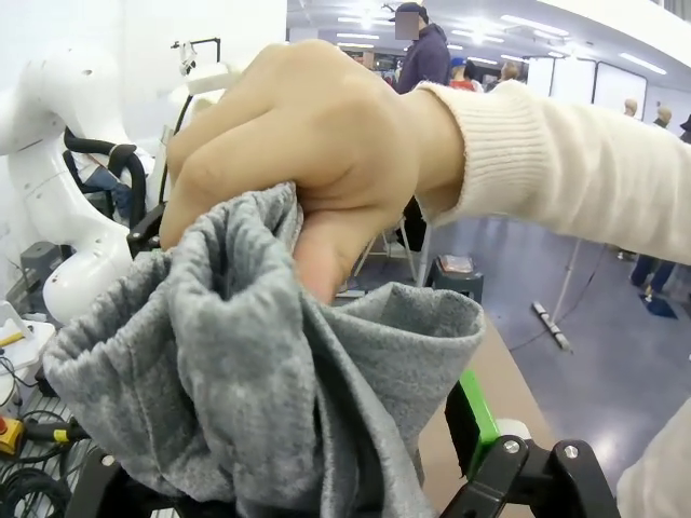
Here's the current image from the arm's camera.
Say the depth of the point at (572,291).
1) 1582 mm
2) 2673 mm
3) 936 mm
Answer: 2) 2673 mm
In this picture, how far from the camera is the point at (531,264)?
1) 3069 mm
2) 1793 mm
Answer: 1) 3069 mm
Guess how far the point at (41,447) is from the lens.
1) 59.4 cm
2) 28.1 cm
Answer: 1) 59.4 cm
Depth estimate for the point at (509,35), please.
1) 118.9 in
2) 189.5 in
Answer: 2) 189.5 in
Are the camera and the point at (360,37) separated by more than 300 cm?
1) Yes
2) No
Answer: 1) Yes
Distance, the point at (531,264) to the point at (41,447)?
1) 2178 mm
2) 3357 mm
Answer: 2) 3357 mm
